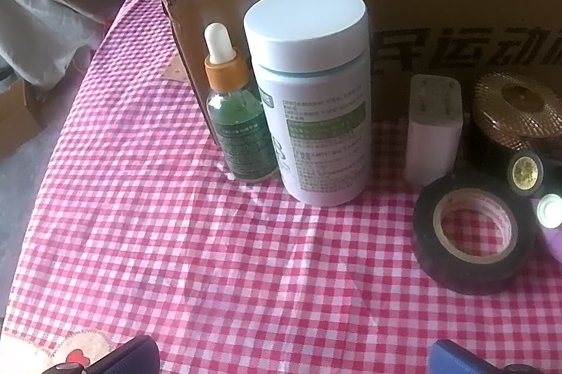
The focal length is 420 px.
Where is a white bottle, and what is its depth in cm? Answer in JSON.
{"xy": [309, 44], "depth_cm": 14.1}
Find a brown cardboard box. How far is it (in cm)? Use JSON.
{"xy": [7, 120], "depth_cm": 99.4}
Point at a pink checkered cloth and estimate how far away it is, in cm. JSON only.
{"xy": [293, 322], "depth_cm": 19.4}
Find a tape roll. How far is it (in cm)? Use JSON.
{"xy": [461, 271], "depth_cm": 18.2}
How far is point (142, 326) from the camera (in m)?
0.203
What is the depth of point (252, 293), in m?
0.205
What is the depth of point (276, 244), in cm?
21.8
